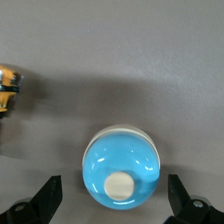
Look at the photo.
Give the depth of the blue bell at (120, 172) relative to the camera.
11.8 centimeters
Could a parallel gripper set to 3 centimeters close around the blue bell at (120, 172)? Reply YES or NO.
NO
